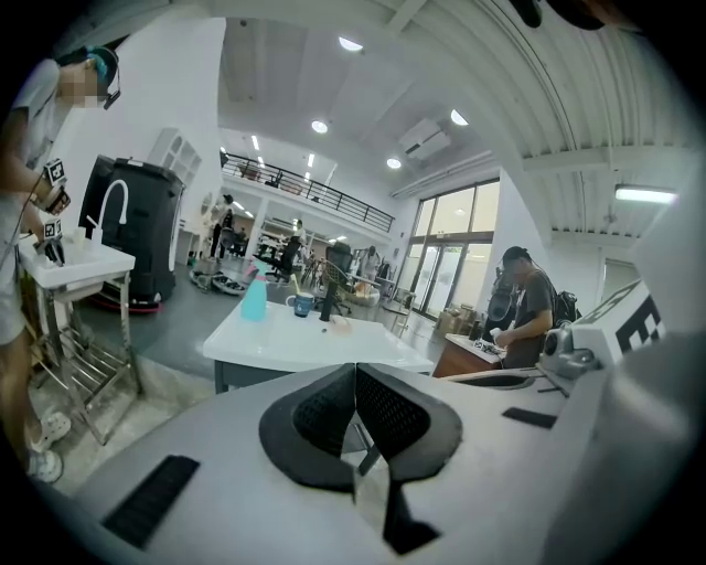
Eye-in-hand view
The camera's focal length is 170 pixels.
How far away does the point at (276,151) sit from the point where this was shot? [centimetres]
Maybe 494.9 cm.
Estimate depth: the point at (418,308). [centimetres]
510.9 cm from the camera.
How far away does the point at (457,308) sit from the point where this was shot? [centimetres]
354.2 cm.
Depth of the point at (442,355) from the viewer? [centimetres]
Roughly 115.6 cm from the viewpoint.
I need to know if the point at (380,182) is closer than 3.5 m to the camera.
No.
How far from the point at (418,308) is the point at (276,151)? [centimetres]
Looks like 757.4 cm.
